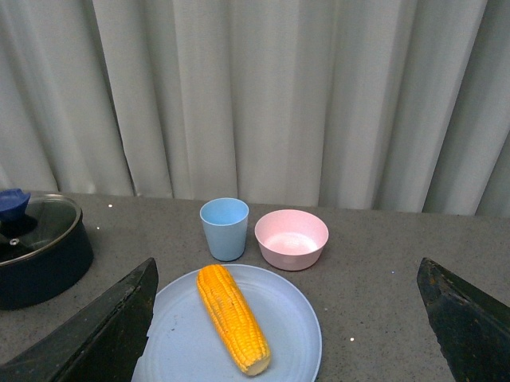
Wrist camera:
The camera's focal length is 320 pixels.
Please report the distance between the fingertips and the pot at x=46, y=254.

The pot at x=46, y=254 is 44.1 cm away.

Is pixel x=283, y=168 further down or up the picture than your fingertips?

In the picture, pixel x=283, y=168 appears further up.

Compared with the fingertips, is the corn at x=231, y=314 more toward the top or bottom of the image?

The corn at x=231, y=314 is nearer the bottom of the image than the fingertips.

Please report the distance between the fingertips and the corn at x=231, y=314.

The corn at x=231, y=314 is 30.0 cm away.

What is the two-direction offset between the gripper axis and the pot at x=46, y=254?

Go 29.2 cm left and 21.4 cm down.

